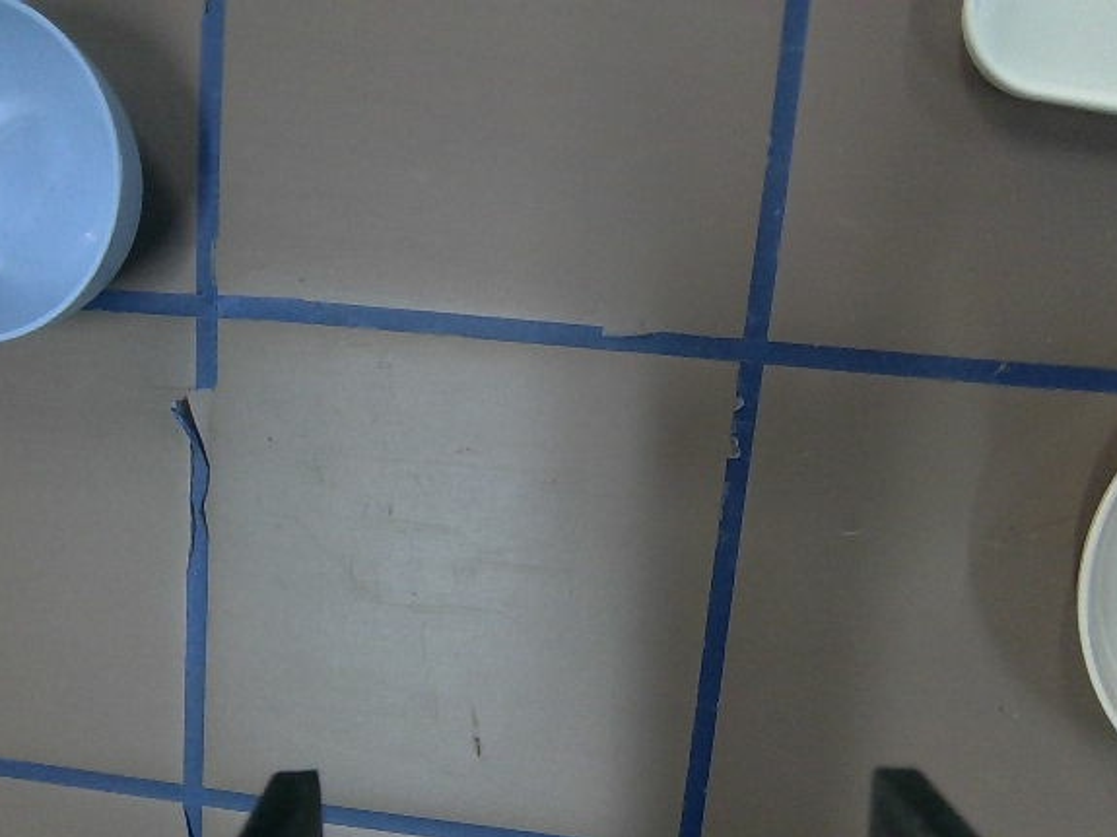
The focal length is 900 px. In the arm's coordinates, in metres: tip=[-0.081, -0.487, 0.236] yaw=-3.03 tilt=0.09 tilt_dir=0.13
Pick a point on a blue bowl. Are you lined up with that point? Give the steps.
Blue bowl: at (14, 150)
Where the gripper would land: (600, 535)
Offset right in the picture ≈ -0.253 m
Offset up in the picture ≈ 0.175 m
Picture right, in the arm's axes = (cos(yaw), sin(yaw)) = (cos(-3.03), sin(-3.03)) = (-0.994, -0.111)
Picture up, in the arm's axes = (-sin(yaw), cos(yaw)) = (0.111, -0.994)
Move = offset right · picture right + offset up · picture up = -0.253 · (-0.994, -0.111) + 0.175 · (0.111, -0.994) = (0.271, -0.146) m
Target = tip + move = (-0.081, -0.487) + (0.271, -0.146) = (0.190, -0.633) m
Length of the move = √(0.271² + (-0.146)²) = 0.308 m
Lined up (within 0.02 m)? 0.308 ≥ 0.02, so no
